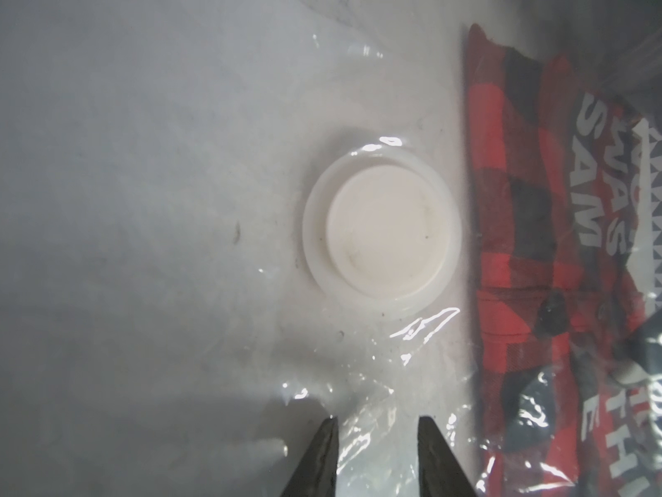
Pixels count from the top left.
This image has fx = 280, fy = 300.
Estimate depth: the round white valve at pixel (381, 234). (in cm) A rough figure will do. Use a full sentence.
Along the camera's viewing axis, the round white valve at pixel (381, 234) is 10cm out.
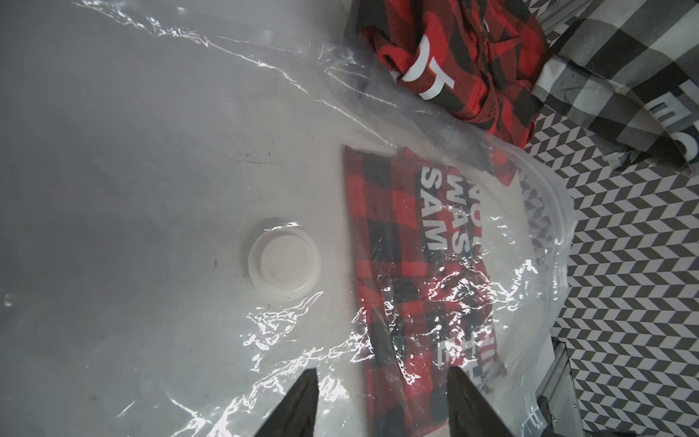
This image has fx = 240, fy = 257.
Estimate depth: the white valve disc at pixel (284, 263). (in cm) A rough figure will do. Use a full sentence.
Along the camera's viewing axis, the white valve disc at pixel (284, 263) is 19cm out.
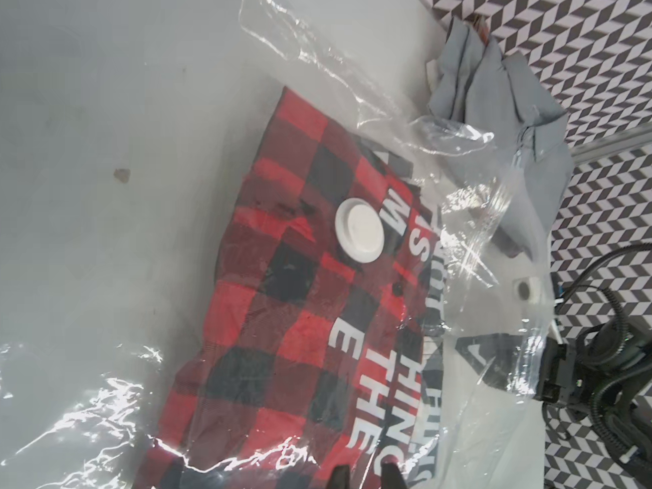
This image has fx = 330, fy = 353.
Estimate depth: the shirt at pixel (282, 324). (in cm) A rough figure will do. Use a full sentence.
Along the camera's viewing axis, the shirt at pixel (282, 324) is 23cm out.
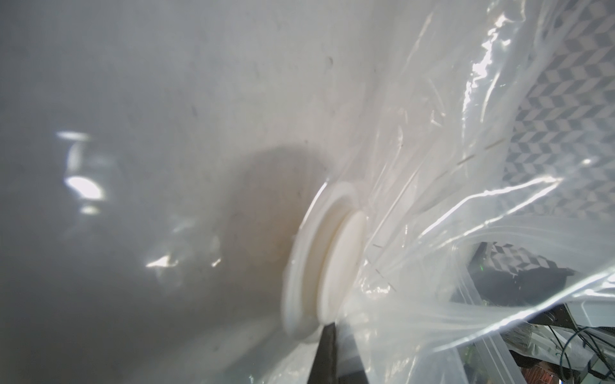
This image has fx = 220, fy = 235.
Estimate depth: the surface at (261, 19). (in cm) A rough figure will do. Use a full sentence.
Along the camera's viewing axis, the surface at (261, 19) is 5cm out.
